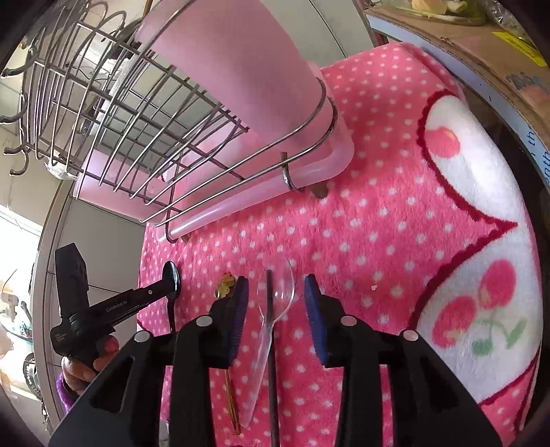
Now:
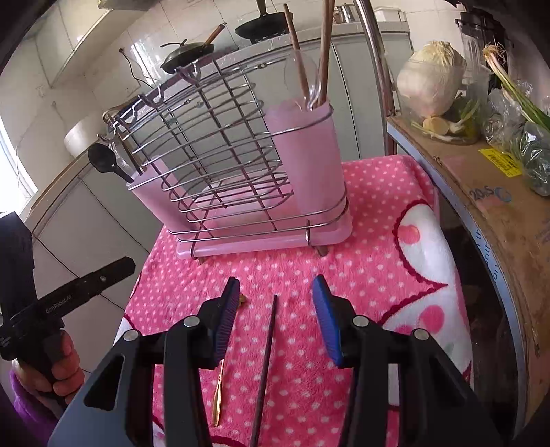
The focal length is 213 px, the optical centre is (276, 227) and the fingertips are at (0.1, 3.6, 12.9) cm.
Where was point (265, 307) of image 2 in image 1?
[258, 288]
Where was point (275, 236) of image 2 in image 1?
[245, 188]
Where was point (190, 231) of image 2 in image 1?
[157, 213]
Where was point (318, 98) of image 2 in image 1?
out of view
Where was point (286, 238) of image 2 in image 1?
[261, 186]
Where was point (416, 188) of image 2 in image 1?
[432, 76]
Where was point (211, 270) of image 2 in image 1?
[196, 249]
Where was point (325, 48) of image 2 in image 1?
out of view
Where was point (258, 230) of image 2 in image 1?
[223, 187]
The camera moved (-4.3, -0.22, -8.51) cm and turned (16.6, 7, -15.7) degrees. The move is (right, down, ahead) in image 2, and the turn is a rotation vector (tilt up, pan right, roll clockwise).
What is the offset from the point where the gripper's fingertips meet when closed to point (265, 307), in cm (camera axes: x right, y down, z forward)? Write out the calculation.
Same point in image 1: (258, 288)
Lens distortion: small
Corrected for the turn = (258, 288) rotated by (-16.6, -7, 15.7) degrees = (199, 352)
Disparity in x = 199 - 265 = -66 px
Pixels from centre = 199 - 276 = -77 px
Depth = (focal length × move right - pixels from centre × move ahead) / disparity = (213 × (-4.3) - (-77) × (-8.51)) / (-66) = (-915.9 - 655.27) / (-66) = -1571.17 / (-66) = 23.8 cm
Right of the camera ≈ -1.3 cm
Down from the camera ≈ 9.4 cm
Offset = (right, down, depth) - fingertips = (-1.3, 9.4, 23.8) - (0.1, 3.6, 12.9) = (-1.4, 5.8, 10.9) cm
Would closing now pinch that exact spot? no
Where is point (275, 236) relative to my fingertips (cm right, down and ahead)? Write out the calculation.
Same point in image 1: (245, 188)
Lens distortion: small
Corrected for the turn = (245, 188) rotated by (-16.6, -7, 15.7) degrees = (222, 239)
Disparity in x = 222 - 275 = -53 px
Pixels from centre = 222 - 276 = -54 px
Depth = (focal length × move right - pixels from centre × move ahead) / disparity = (213 × (-4.3) - (-54) × (-8.51)) / (-53) = (-915.9 - 459.54) / (-53) = -1375.44 / (-53) = 26.0 cm
Right of the camera = (x - centre x) × depth / focal length = (275 - 276) × 26.0 / 213 = -0.1 cm
Down from the camera = (y - centre y) × depth / focal length = (236 - 227) × 26.0 / 213 = 1.1 cm
Offset = (right, down, depth) - fingertips = (-0.1, 1.1, 26.0) - (0.1, 3.6, 12.9) = (-0.2, -2.5, 13.1) cm
Would closing now pinch that exact spot? no
